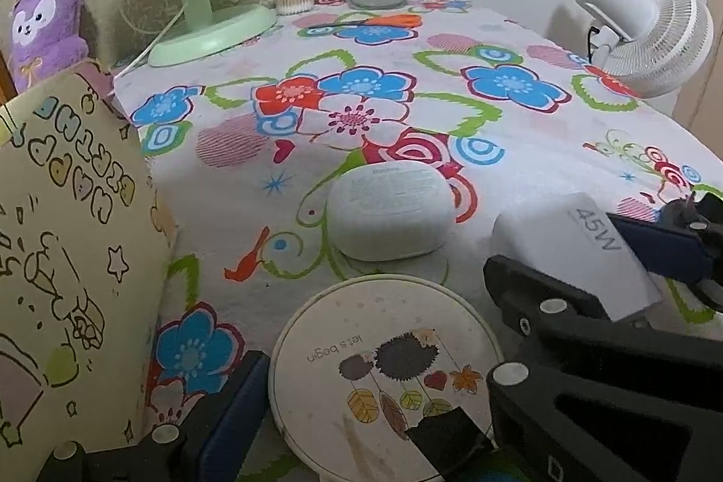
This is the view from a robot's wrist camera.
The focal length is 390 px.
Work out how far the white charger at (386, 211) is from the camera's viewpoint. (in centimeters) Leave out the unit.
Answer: 14.4
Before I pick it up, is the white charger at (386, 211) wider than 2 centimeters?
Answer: Yes
